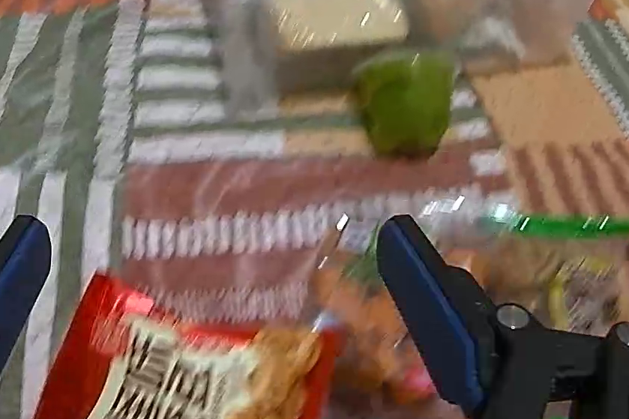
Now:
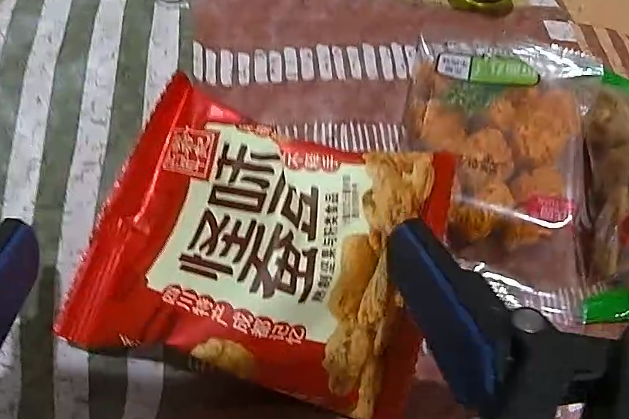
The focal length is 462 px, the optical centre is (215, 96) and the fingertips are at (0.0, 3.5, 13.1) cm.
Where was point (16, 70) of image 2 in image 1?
out of view
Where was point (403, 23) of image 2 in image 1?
[319, 184]
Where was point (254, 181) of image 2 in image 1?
[153, 369]
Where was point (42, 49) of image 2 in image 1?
out of view
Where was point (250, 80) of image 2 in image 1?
[172, 253]
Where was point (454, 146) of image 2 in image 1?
[349, 315]
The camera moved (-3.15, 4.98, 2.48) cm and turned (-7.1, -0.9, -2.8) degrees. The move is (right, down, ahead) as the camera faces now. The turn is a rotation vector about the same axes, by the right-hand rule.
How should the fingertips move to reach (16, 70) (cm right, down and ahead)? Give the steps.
Same point in image 1: out of view, so can't triangulate
Depth by eye ≈ 16.8 cm
Right of the camera ≈ -7.7 cm
Down from the camera ≈ -1.0 cm
From the fingertips = (right, down, depth) - fingertips = (-7.7, -1.0, 16.8) - (0.0, 3.5, 13.1) = (-7.7, -4.5, 3.7) cm
Is that point where the fingertips would close? no
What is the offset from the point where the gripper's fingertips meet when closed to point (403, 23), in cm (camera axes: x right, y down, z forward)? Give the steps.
Same point in image 1: (319, 184)
Lens distortion: too large to triangulate
Depth by eye ≈ 19.0 cm
Right of the camera ≈ 8.3 cm
Down from the camera ≈ -3.2 cm
From the fingertips = (right, down, depth) - fingertips = (8.3, -3.2, 19.0) - (0.0, 3.5, 13.1) = (8.3, -6.7, 5.9) cm
Is that point where the fingertips would close? no
